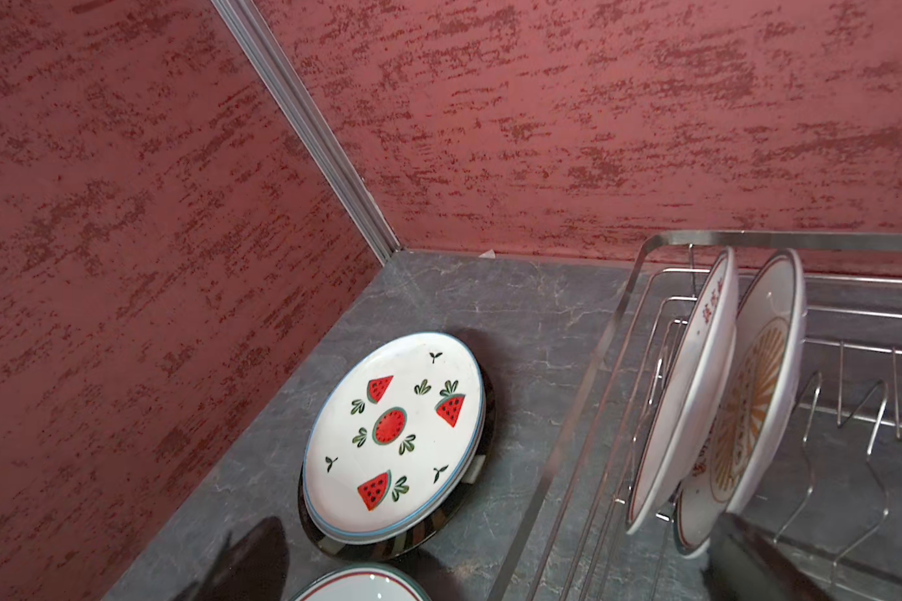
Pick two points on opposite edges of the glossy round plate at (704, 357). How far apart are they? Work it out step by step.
True size ≈ 12.7 cm
Edges: (654, 510), (735, 264)
Size in pixels = √((735 − 654)² + (510 − 264)²) = 259 px
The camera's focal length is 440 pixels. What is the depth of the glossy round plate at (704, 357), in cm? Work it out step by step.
Distance from the camera = focal length × true size / size in pixels = 440 × 12.7 / 259 = 21.6 cm
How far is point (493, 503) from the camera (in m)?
0.39
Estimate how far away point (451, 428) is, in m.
0.42
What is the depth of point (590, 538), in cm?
34.2
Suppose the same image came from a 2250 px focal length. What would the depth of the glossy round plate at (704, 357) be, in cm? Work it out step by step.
Distance from the camera = focal length × true size / size in pixels = 2250 × 12.7 / 259 = 110.3 cm
